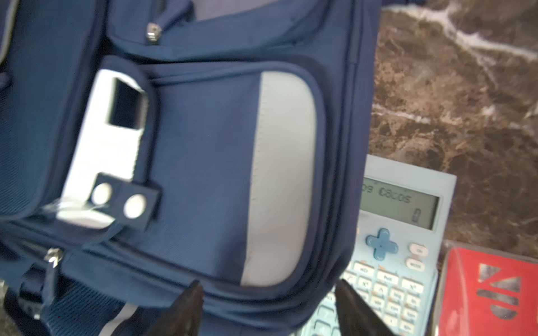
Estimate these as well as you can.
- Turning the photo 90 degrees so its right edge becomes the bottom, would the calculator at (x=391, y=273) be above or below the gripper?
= below
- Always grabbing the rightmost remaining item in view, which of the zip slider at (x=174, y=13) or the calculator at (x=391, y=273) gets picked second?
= the zip slider
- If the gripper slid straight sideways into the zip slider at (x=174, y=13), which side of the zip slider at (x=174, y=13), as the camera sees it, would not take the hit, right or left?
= left
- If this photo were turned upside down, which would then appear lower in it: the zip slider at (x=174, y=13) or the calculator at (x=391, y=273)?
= the zip slider
